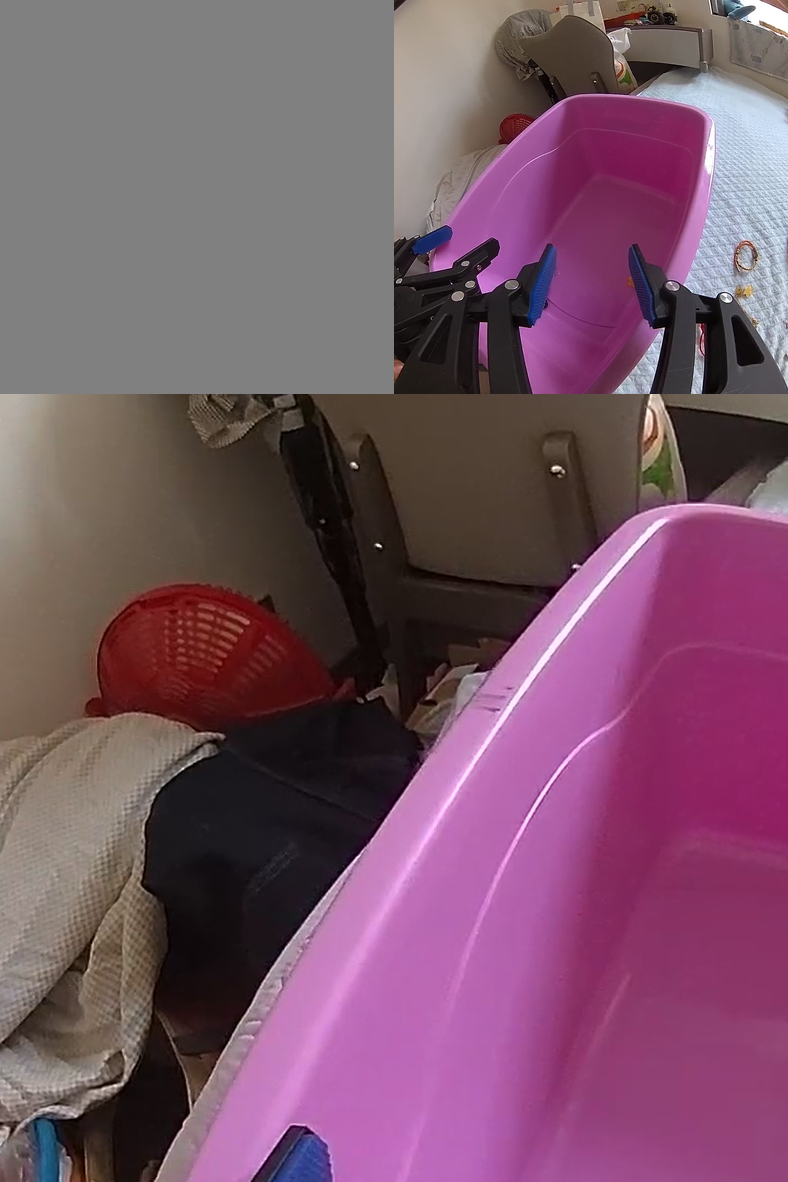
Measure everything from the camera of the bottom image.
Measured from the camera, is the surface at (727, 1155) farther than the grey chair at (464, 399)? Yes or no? no
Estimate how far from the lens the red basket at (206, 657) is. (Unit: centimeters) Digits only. 88.1
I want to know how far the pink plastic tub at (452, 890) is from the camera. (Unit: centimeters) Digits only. 17.3
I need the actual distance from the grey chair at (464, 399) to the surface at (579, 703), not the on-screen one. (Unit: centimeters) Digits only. 60.2
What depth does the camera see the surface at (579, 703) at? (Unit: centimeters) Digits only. 23.1
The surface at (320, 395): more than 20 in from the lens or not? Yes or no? yes
